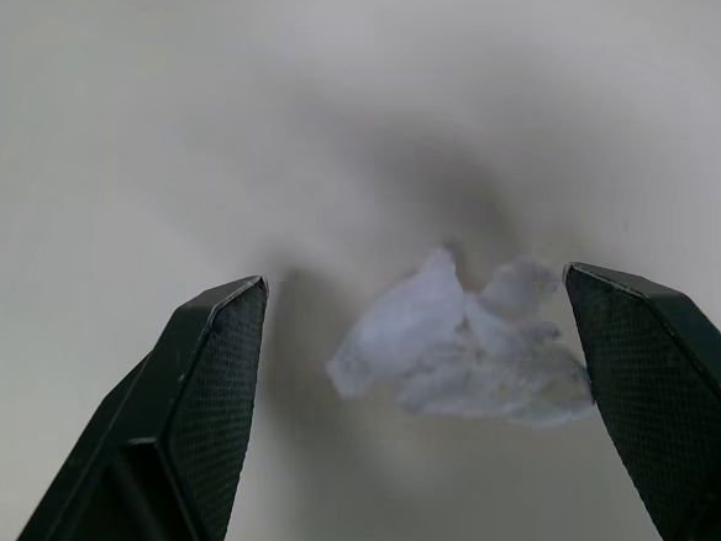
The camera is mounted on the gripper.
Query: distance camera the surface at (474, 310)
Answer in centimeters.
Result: 11.3
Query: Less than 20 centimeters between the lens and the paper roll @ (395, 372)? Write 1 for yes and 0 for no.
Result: no paper roll visible
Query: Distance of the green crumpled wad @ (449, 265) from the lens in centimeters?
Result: not found
